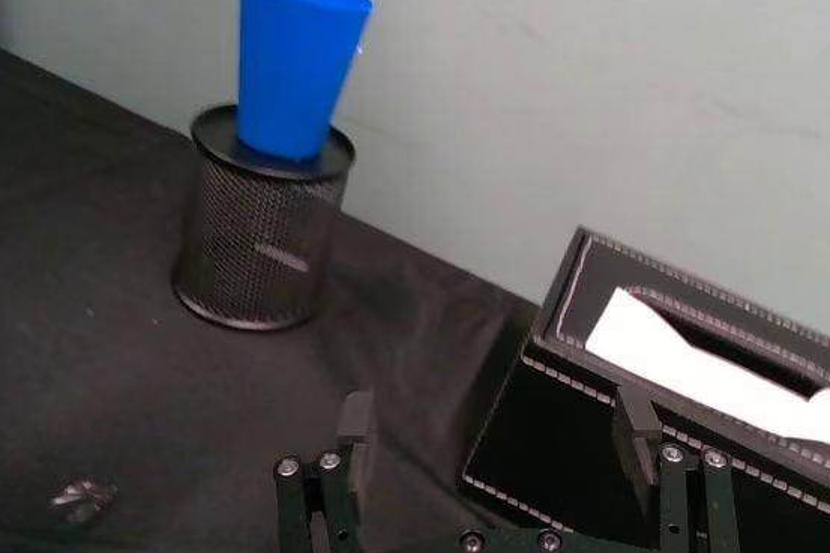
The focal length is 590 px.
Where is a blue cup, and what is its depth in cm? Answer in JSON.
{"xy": [302, 21], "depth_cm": 25.7}
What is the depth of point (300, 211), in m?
0.290
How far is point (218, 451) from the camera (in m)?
0.252
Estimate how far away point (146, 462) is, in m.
0.238
